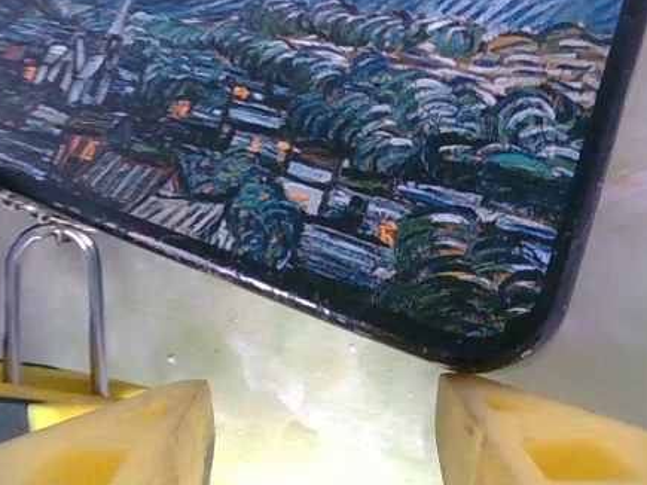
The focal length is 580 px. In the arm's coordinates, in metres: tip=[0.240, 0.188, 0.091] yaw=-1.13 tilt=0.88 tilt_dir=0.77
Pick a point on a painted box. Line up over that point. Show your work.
Painted box: at (323, 72)
Spot straight below the gripper: (431, 405)
Error right in the picture ≈ 0.004 m
Error up in the picture ≈ 0.058 m
Picture right, in the arm's axes = (cos(yaw), sin(yaw)) = (cos(-1.13), sin(-1.13)) = (0.427, -0.904)
Picture up, in the arm's axes = (-sin(yaw), cos(yaw)) = (0.904, 0.427)
Move = error right * picture right + error up * picture up = 0.004 * (0.427, -0.904) + 0.058 * (0.904, 0.427) = (0.054, 0.021) m
New position = tip + move = (0.240, 0.188) + (0.054, 0.021) = (0.294, 0.209) m
Distance to move = sqrt(0.054^2 + 0.021^2) = 0.058 m
Lined up before the move (within 0.02 m)? 0.058 >= 0.02, so no
